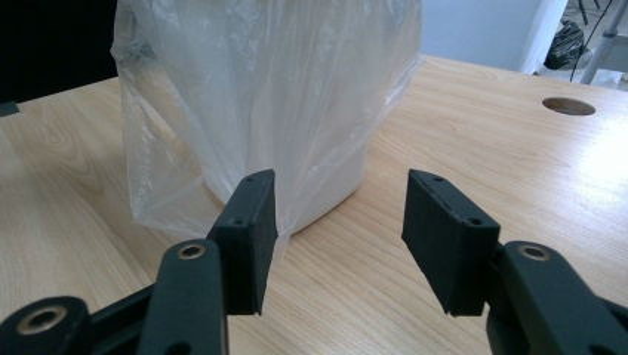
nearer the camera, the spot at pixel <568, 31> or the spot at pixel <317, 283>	the spot at pixel <317, 283>
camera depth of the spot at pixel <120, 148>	33 centimetres
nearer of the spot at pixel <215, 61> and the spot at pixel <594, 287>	the spot at pixel <215, 61>
